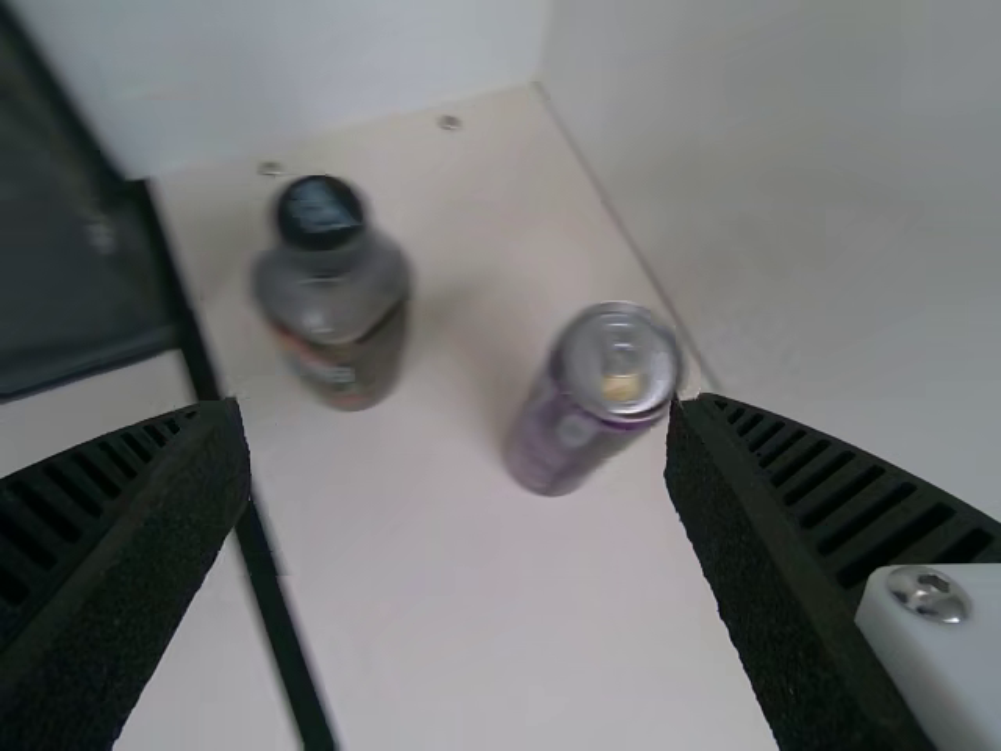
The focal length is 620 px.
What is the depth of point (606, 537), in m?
0.374
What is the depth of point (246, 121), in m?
0.417
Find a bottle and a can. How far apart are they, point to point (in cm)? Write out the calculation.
Bottle: pixel (332, 290), depth ≈ 26.2 cm
Can: pixel (602, 390), depth ≈ 24.3 cm
Gap across the image ≈ 12.0 cm
Depth gap = 26.2 - 24.3 = 1.9 cm
Straight-line distance = √(gap across the image² + depth gap²) = √(12.0² + 1.9²) = 12.1 cm
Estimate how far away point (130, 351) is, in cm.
36.8
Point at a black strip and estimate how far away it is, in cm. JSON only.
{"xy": [252, 532], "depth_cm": 34.9}
